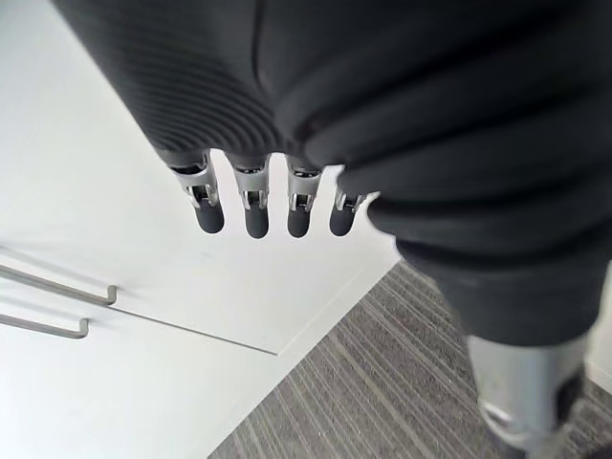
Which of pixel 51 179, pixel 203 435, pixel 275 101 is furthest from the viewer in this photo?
pixel 203 435

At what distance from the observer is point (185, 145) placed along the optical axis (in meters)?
0.088

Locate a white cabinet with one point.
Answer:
(85,183)

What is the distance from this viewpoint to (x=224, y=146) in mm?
87

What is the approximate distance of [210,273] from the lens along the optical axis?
42.4 centimetres

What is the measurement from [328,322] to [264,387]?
9.52 inches

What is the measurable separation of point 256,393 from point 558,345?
735 mm

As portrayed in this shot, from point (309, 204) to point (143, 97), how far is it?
105 mm

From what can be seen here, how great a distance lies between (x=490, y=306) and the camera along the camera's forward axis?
8.2cm

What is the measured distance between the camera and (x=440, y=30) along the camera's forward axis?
48mm

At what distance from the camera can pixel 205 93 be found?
0.068 meters

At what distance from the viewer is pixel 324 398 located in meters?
0.602

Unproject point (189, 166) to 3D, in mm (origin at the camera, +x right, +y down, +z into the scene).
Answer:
(-47, -26, 108)

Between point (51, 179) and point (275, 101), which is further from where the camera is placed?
point (51, 179)

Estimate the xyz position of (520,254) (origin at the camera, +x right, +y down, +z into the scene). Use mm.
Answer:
(47, 4, 67)

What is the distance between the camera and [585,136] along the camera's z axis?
0.054 meters

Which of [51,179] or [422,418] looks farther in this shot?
[422,418]

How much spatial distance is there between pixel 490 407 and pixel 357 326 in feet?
1.644
